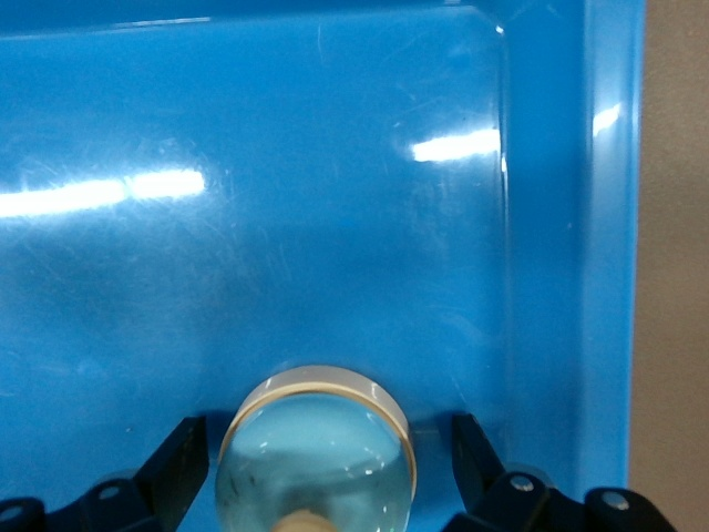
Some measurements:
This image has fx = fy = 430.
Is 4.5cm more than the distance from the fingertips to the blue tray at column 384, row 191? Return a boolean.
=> False
